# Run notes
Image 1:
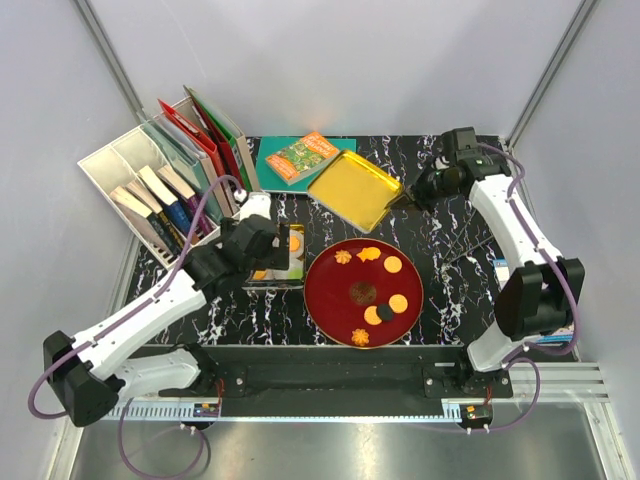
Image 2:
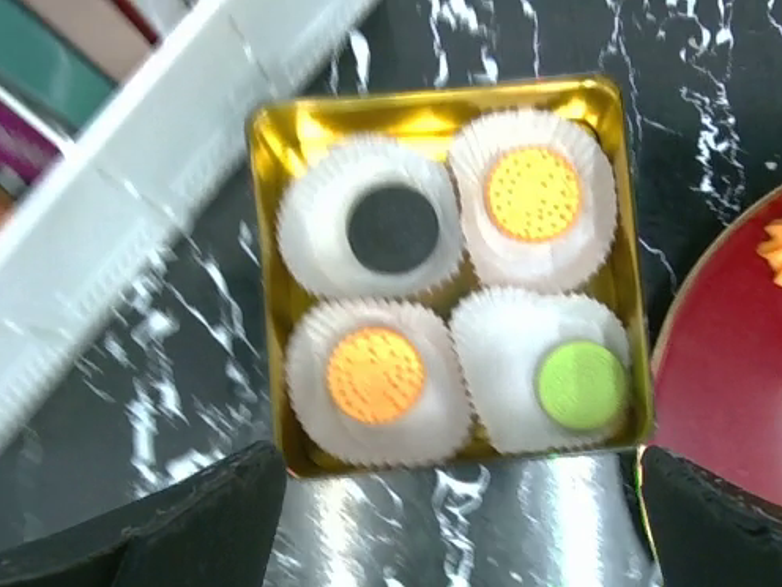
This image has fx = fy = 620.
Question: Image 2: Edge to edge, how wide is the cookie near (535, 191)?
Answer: Probably around 4.8 centimeters.

